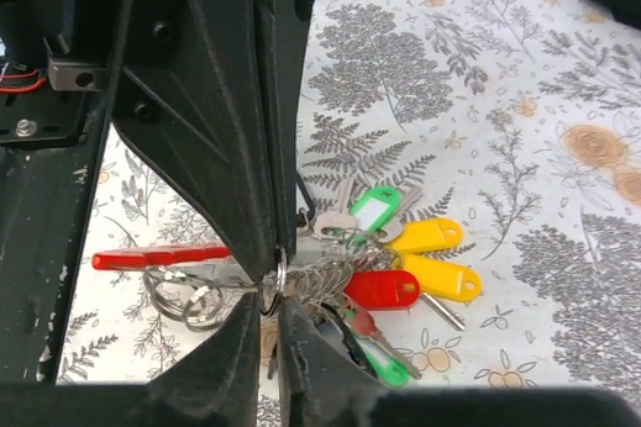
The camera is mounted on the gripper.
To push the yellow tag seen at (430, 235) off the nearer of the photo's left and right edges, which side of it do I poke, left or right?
left
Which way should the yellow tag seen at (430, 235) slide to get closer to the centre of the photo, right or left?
left
